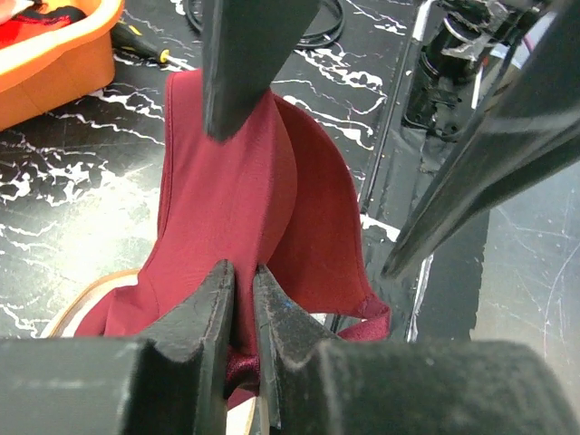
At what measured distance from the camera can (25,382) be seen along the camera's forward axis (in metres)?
0.029

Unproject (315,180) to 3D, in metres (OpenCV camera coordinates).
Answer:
(0.013, -0.019, 0.211)

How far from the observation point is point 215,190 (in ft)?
0.542

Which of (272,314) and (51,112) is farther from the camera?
(51,112)

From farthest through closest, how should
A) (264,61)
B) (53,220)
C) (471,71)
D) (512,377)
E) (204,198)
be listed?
(471,71), (53,220), (204,198), (264,61), (512,377)

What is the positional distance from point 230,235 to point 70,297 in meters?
0.251

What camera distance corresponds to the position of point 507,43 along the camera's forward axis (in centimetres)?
39.8

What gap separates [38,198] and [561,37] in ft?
1.332

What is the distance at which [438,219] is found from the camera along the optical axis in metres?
0.099

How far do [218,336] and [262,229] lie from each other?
6.4 cm

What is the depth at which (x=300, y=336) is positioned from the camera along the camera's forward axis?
0.078 meters

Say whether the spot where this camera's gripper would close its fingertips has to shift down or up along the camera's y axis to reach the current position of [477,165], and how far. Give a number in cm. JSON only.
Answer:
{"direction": "up", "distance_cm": 3.0}

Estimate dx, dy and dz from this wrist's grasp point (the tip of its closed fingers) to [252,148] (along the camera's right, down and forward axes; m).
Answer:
(0.003, -0.046, 0.005)

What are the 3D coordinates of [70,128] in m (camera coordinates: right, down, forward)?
(-0.231, -0.094, 0.388)

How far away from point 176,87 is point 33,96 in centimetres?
26.6

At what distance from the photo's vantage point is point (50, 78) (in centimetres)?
34.0

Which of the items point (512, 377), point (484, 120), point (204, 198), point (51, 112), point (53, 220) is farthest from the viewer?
point (51, 112)

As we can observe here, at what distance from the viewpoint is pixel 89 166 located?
0.375 metres

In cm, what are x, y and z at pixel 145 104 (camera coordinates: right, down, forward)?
(-15.7, -12.2, 41.1)

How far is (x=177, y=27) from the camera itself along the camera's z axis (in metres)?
0.458

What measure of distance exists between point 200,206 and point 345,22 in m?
0.414

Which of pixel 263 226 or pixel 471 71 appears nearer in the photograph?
pixel 263 226

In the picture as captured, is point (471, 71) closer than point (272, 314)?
No

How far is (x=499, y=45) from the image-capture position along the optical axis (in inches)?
18.85

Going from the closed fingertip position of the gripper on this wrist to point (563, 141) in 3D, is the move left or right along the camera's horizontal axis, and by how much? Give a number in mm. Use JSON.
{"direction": "right", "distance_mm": 89}

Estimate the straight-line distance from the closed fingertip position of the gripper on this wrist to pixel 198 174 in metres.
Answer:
0.052

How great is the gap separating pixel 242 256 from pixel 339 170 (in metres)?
0.088
